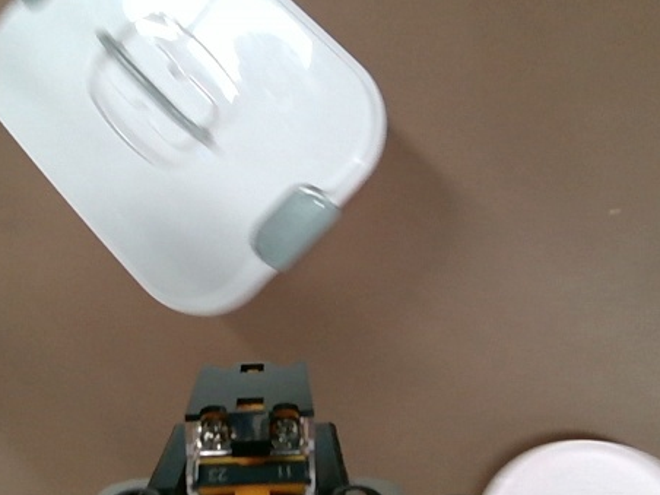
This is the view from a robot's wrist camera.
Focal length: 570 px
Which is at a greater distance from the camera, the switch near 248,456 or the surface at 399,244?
The surface at 399,244 sits farther back.

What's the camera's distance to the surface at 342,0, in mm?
The camera is 580 mm from the surface at 342,0.

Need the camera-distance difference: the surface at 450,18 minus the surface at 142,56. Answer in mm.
About 117 mm.

